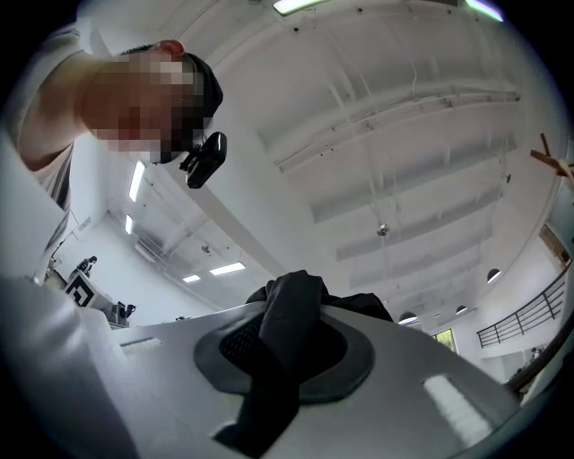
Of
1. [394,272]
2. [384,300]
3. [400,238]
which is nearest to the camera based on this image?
[400,238]

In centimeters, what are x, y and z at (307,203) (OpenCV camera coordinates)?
(34.5, -58.5, 252.3)

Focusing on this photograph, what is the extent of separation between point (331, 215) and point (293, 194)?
0.853 metres

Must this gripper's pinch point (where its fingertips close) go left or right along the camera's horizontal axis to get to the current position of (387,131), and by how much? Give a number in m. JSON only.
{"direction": "right", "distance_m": 1.448}

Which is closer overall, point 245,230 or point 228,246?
point 245,230

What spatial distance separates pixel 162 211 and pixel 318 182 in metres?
4.087

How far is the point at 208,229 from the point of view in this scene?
10.992 ft

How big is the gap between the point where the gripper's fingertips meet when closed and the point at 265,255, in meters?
1.199

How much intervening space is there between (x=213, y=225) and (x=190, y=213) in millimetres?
649

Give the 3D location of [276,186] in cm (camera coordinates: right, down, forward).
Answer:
(-16.4, -65.9, 177.1)

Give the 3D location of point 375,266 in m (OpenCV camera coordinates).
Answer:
(2.492, 0.914, 3.513)

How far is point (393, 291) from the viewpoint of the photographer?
4.087m

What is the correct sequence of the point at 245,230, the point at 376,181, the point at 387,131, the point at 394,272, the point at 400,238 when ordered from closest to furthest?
the point at 245,230
the point at 387,131
the point at 376,181
the point at 400,238
the point at 394,272

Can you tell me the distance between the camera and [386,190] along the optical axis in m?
2.068

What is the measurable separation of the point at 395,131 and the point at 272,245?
2399 millimetres

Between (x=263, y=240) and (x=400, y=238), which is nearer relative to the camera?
(x=263, y=240)

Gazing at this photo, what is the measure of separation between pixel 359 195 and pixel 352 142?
95.8 centimetres

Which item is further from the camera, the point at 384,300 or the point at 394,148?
the point at 384,300

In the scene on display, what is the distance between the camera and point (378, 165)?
72.09 inches

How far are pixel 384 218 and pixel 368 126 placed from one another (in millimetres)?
1818

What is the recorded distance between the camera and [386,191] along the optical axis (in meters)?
2.072

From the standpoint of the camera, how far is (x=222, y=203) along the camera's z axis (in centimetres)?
95.6

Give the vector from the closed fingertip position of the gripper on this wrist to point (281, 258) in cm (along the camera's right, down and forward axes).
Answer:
(-7.3, 19.2, 129.3)

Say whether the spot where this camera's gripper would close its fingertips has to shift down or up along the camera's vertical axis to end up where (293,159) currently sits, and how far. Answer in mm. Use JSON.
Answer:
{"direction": "up", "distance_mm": 1174}

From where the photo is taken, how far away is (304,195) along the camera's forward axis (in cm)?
240.6

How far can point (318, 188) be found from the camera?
7.478 ft

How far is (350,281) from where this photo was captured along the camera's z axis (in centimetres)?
407.8
